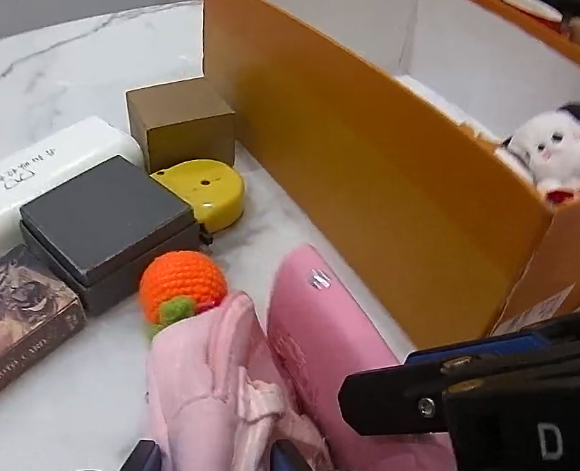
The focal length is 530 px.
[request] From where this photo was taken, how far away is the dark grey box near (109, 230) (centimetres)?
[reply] 25.4 centimetres
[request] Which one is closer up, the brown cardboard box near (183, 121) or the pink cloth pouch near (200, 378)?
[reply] the pink cloth pouch
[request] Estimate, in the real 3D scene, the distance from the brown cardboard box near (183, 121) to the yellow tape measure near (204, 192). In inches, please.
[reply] 2.0 inches
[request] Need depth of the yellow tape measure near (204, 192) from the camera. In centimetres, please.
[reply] 31.1 centimetres
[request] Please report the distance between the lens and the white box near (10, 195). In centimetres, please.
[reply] 26.8 centimetres
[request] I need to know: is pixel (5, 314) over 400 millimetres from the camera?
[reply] no
